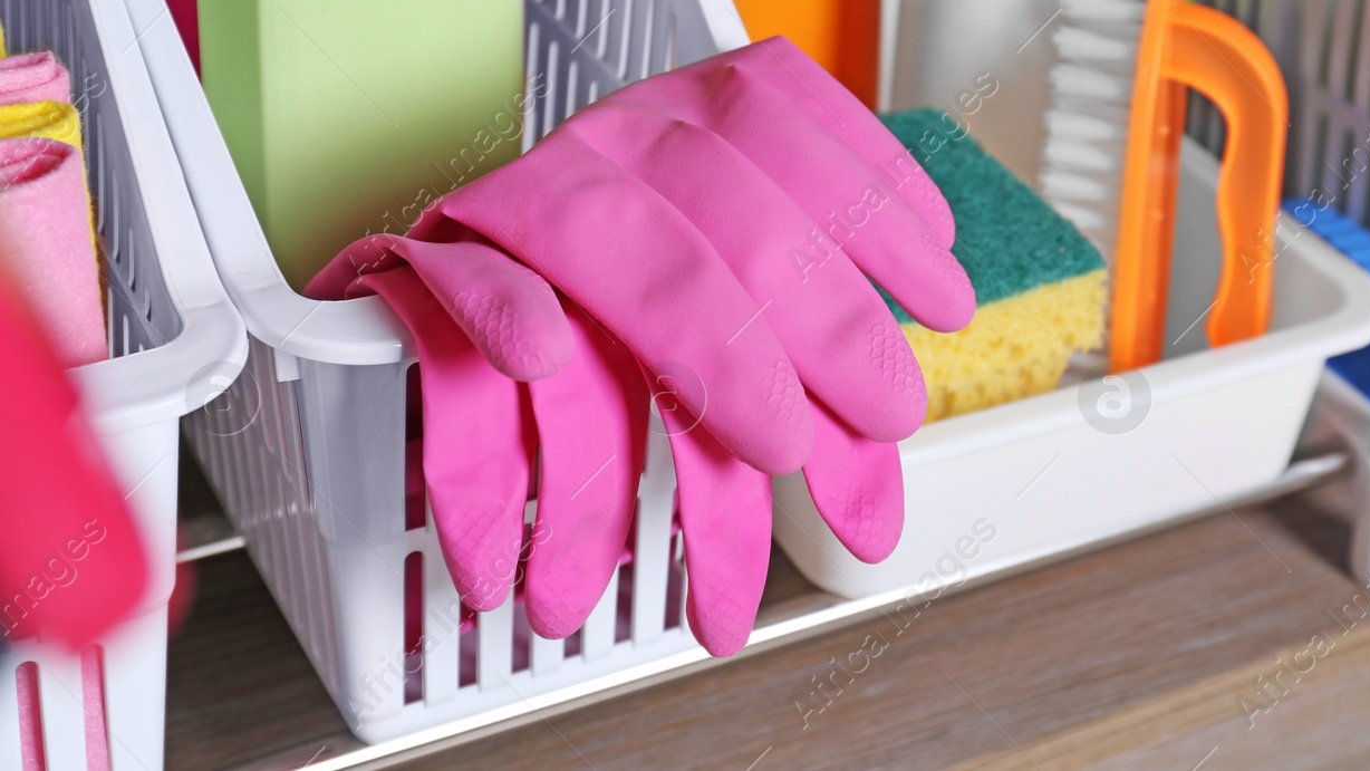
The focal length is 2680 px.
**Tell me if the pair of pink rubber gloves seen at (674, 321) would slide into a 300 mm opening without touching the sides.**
Yep.

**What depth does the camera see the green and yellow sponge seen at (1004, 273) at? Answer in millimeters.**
About 798 mm.

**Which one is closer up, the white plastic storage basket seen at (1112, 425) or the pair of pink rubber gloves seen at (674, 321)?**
Closer: the pair of pink rubber gloves

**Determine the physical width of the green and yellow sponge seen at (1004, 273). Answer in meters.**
I'd estimate 0.065 m.

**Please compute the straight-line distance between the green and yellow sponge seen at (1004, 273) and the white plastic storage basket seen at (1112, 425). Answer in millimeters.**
The distance is about 59 mm.

